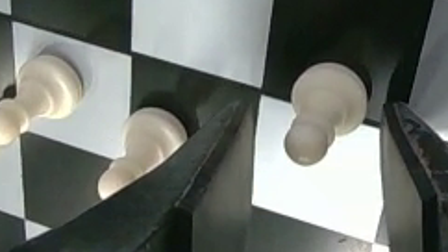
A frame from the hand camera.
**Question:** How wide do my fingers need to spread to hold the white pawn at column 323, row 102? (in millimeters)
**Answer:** 14

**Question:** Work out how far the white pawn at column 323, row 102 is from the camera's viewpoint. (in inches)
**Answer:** 5.7

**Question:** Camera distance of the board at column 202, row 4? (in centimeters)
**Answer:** 15.4

